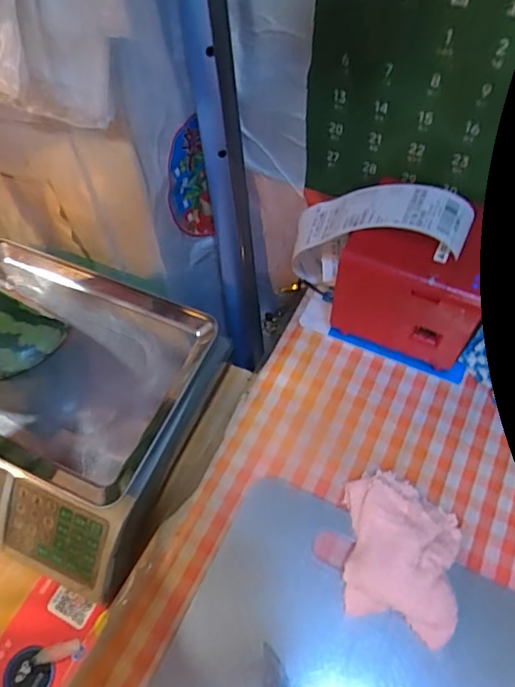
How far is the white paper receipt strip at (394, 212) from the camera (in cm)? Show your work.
Endpoints: (294, 248), (474, 211)
Actual size ≈ 16.9 cm
Apparent size = √((474 - 294)² + (248 - 211)²) = 184 px
Focal length ≈ 510 px
Distance = focal length × actual size / apparent size = 510 × 16.9 / 184 = 46.8 cm
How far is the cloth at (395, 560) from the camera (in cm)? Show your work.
Endpoints: (347, 483), (438, 648)
Actual size ≈ 14.5 cm
Apparent size = √((438 - 347)² + (648 - 483)²) = 188 px
Distance = focal length × actual size / apparent size = 510 × 14.5 / 188 = 39.3 cm
